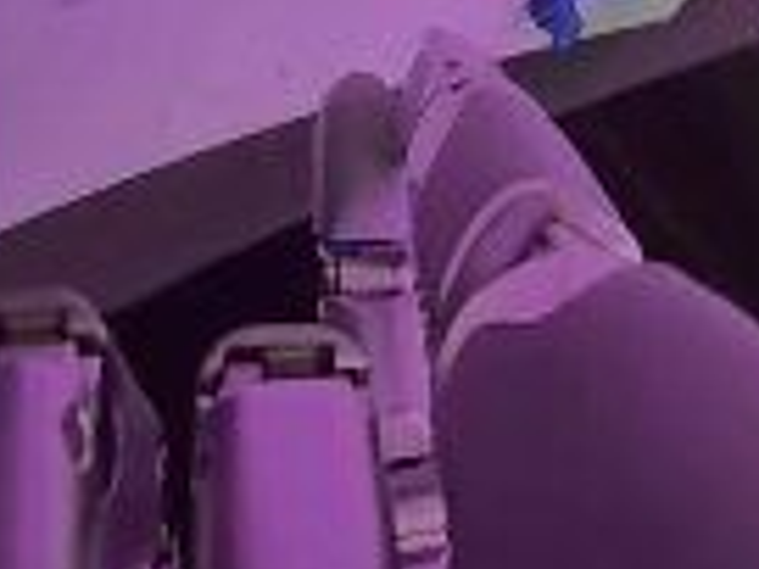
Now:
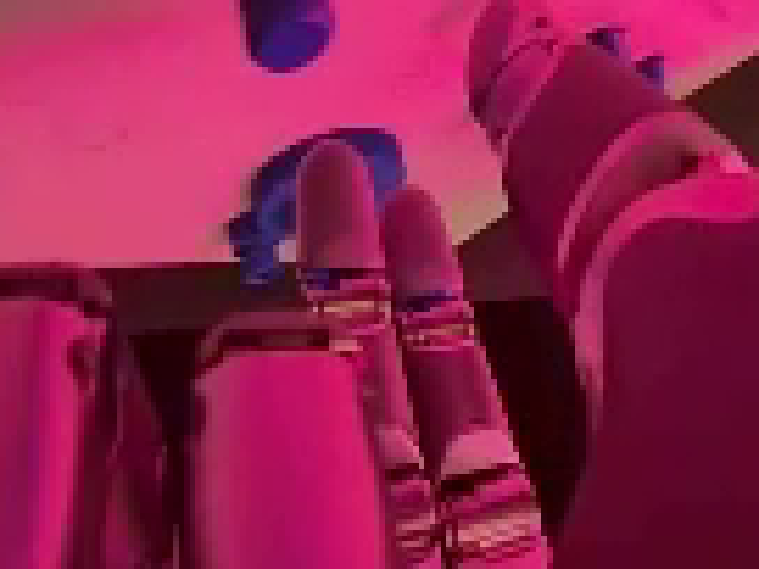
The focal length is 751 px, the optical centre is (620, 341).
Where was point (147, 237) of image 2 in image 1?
[468, 27]
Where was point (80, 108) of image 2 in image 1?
out of view
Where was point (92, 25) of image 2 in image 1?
out of view
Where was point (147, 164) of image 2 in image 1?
out of view
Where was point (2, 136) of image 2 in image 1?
out of view
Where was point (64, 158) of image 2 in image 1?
out of view
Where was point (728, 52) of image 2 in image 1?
out of view
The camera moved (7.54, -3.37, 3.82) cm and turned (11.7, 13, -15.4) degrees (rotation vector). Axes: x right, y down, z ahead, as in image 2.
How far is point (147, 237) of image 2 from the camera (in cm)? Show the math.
In image 1: (468, 27)
Lens distortion: too large to triangulate
Depth by eye ≈ 25.8 cm
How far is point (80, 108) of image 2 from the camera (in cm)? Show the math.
In image 1: out of view, so can't triangulate
Depth by eye ≈ 17.4 cm
